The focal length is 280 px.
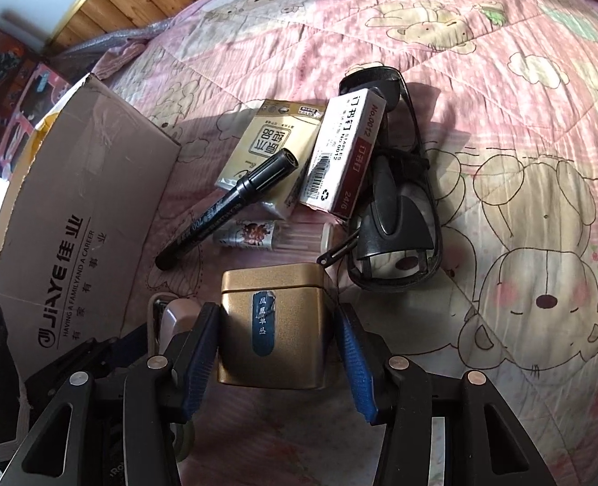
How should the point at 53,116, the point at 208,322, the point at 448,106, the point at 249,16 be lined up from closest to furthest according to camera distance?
the point at 208,322, the point at 448,106, the point at 53,116, the point at 249,16

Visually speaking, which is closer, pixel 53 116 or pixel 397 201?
pixel 397 201

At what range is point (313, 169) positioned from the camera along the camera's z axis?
151mm

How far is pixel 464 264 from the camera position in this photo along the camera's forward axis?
0.126 metres

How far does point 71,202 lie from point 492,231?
272 millimetres

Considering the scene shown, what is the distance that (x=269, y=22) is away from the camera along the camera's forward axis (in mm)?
267

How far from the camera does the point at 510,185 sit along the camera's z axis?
0.125m

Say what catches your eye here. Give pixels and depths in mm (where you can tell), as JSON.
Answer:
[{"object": "gold tin", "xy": [272, 328], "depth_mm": 105}, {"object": "black marker", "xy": [227, 205], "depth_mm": 153}, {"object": "tissue pack", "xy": [267, 156]}, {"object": "small printed tube", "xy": [252, 234], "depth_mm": 170}, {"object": "quilt", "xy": [503, 75]}]

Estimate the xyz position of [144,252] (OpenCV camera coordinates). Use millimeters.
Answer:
(-136, 9, 217)

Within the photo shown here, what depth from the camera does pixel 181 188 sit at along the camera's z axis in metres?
0.221

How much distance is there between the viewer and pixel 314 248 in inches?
6.30

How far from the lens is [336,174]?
131mm

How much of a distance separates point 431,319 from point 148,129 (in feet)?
0.819

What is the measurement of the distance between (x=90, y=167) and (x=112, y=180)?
0.023 m

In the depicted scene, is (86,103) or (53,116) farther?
(53,116)

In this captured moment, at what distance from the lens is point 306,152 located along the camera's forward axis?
157mm

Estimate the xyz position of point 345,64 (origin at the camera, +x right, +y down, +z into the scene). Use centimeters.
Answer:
(4.3, -15.0, 19.6)

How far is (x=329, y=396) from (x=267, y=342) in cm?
5.9
